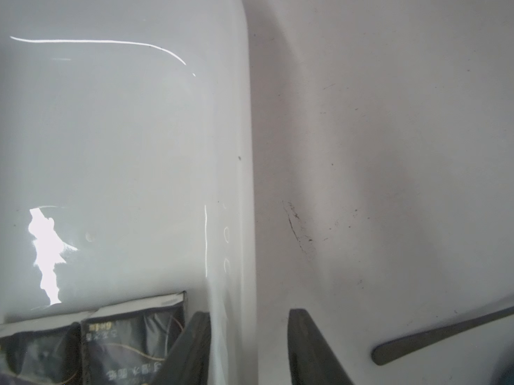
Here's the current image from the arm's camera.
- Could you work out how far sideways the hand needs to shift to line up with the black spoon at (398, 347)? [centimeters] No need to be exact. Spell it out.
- right: eleven centimetres
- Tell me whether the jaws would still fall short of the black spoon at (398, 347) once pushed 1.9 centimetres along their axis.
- yes
